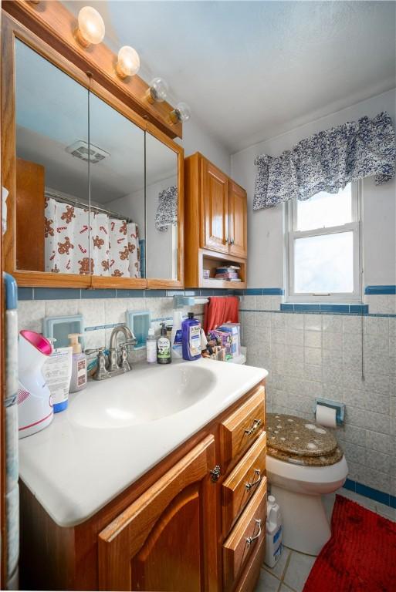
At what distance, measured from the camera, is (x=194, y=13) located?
1.02m

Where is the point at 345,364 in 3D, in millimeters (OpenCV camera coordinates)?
(962, 446, 1569)

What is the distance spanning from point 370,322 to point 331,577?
4.14 ft

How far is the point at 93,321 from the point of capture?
1.04 m

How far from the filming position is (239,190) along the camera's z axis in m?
1.79

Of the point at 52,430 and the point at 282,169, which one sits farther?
the point at 282,169

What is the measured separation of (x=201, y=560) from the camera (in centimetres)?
69

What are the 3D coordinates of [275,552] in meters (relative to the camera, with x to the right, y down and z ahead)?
(0.37, 1.22, 1.15)

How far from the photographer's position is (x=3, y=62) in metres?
0.67

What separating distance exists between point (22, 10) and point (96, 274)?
78cm

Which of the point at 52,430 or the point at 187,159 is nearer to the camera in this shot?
the point at 52,430

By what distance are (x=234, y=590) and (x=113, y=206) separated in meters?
1.52

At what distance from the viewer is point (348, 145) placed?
1.50 meters

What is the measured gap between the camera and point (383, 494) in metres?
1.44

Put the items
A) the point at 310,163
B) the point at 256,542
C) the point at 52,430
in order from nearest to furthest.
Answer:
the point at 52,430 < the point at 256,542 < the point at 310,163

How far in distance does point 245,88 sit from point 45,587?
211 centimetres

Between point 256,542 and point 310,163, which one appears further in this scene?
point 310,163

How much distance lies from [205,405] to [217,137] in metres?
1.91

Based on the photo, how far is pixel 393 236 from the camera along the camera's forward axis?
56.2 inches

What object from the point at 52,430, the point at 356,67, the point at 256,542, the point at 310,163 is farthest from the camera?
the point at 310,163

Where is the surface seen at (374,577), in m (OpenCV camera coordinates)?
(0.78, 1.25, 1.06)

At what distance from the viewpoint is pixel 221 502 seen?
30.4 inches

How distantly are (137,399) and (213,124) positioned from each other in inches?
72.2
